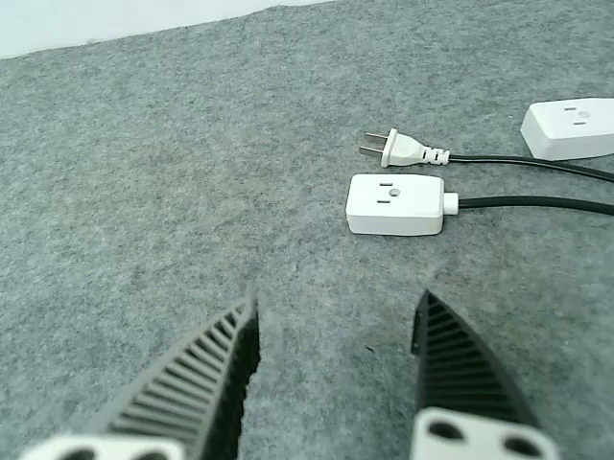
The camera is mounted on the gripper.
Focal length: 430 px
measured depth of the spot at x=508, y=30 (metres) = 0.327
measured depth of the spot at x=88, y=273 (metres) = 0.267
measured depth of the spot at x=191, y=137 (metres) = 0.325
measured depth of the spot at x=268, y=320 (metres) = 0.225
